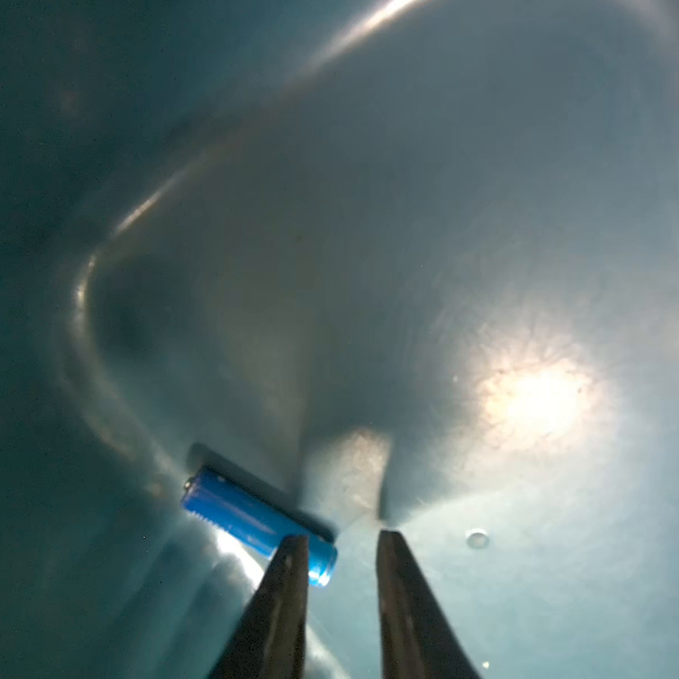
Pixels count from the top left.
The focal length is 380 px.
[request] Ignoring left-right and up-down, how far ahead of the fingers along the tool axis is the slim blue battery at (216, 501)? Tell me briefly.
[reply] Estimated 0.009 meters.
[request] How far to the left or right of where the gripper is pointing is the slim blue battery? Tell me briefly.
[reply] 0.034 meters left, roughly.
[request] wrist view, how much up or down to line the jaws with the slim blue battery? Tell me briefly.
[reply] Offset is 0.006 meters up.
